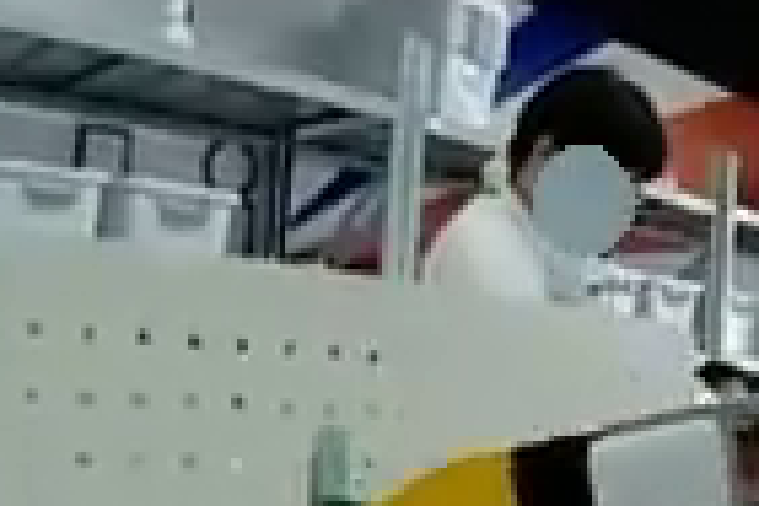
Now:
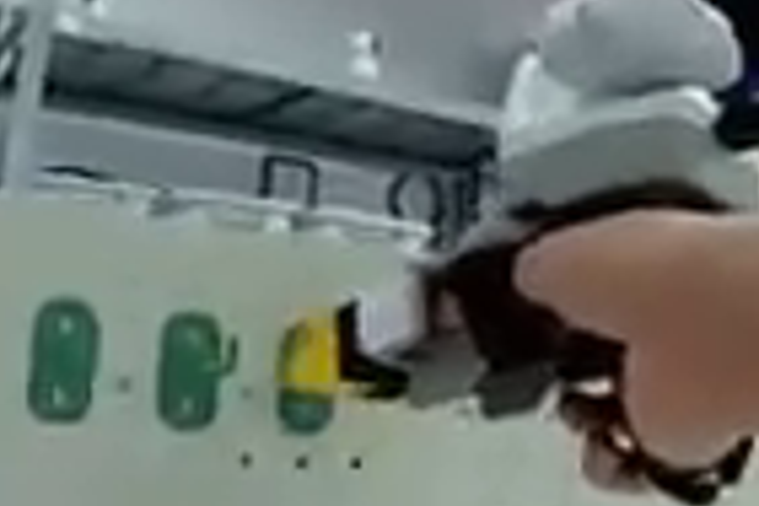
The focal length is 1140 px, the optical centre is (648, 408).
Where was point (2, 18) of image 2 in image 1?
out of view
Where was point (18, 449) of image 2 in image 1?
out of view
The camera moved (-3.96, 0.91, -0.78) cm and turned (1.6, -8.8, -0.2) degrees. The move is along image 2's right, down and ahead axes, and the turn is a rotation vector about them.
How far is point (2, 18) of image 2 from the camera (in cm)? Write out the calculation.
Same point in image 1: out of view, so can't triangulate
Depth by eye ≈ 234.2 cm
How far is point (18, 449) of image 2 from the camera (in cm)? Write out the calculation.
Same point in image 1: out of view, so can't triangulate
Depth by eye ≈ 36.5 cm
